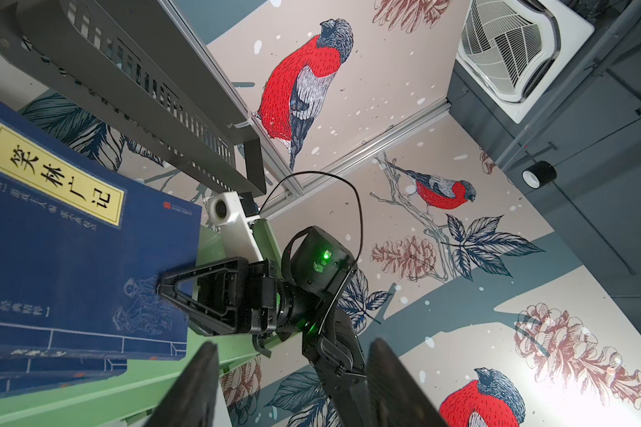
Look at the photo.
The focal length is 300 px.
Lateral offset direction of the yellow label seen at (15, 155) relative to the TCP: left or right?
Left, judging by the image.
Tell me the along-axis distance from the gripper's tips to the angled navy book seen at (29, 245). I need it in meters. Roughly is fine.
It's 0.08 m.
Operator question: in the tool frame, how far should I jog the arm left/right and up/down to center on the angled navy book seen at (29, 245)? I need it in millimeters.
The gripper should go 151 mm left and 20 mm down.
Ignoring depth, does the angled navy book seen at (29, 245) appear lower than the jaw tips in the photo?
No.
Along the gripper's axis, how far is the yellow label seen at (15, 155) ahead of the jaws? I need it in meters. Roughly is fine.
0.10 m forward.
